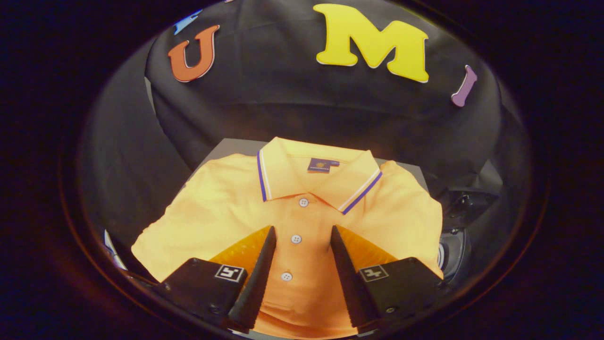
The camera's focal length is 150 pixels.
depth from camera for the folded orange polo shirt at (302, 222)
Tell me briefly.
I'd say 0.131 metres.
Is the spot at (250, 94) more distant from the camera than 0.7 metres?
no
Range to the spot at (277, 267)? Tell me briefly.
Approximately 0.098 metres.
